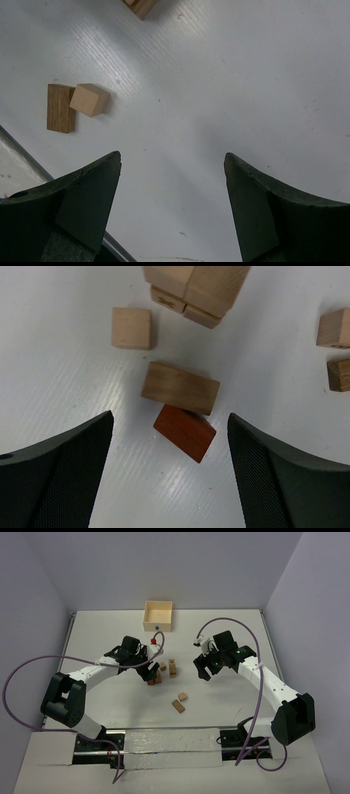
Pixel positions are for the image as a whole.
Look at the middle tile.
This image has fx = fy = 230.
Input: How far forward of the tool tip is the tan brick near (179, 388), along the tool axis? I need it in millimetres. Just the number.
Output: 36
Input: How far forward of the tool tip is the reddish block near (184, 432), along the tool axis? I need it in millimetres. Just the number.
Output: 14
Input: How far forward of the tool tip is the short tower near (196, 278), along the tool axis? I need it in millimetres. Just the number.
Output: 54
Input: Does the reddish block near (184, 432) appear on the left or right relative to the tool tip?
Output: right
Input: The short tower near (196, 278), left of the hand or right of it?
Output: right
